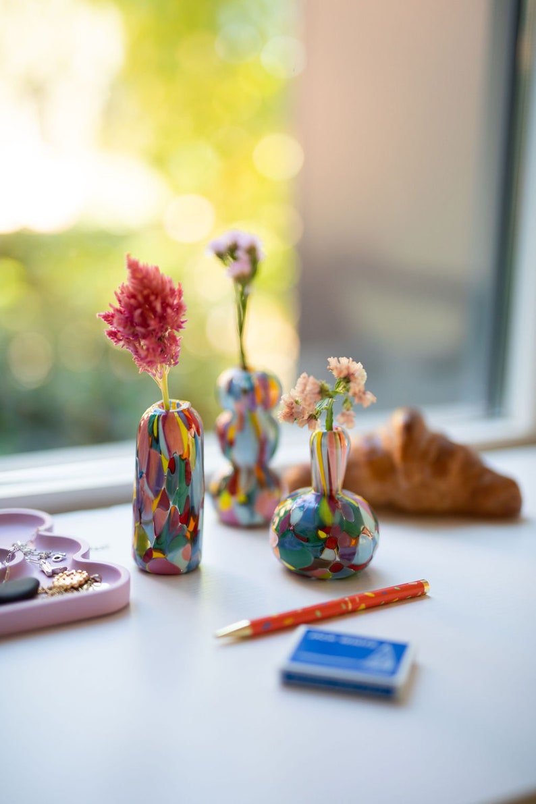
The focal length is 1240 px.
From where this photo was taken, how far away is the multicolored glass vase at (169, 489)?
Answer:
61.0 centimetres
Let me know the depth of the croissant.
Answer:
71.3 centimetres
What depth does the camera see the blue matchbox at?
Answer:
52.2 centimetres
